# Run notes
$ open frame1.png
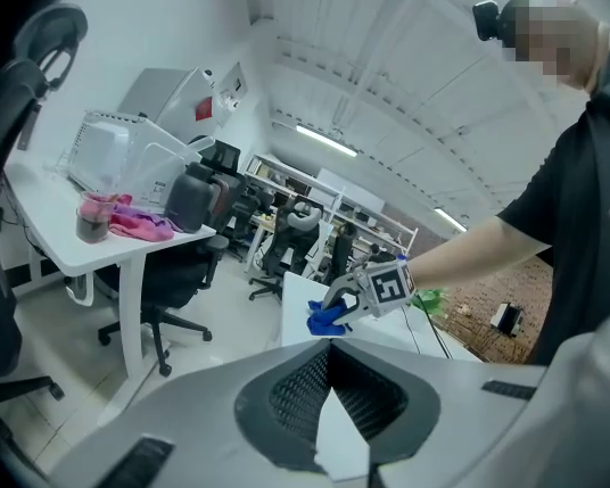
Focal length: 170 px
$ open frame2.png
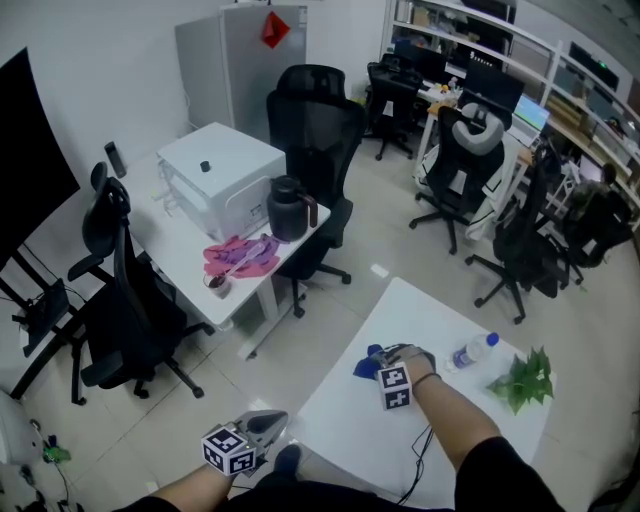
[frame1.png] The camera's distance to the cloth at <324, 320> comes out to 34 centimeters.
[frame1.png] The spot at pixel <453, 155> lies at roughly 184 centimeters from the camera.
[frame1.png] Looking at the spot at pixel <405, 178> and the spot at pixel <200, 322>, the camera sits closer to the spot at pixel <200, 322>.
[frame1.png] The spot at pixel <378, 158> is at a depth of 322 centimeters.
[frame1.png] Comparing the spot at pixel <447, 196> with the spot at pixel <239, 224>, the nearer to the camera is the spot at pixel <239, 224>.
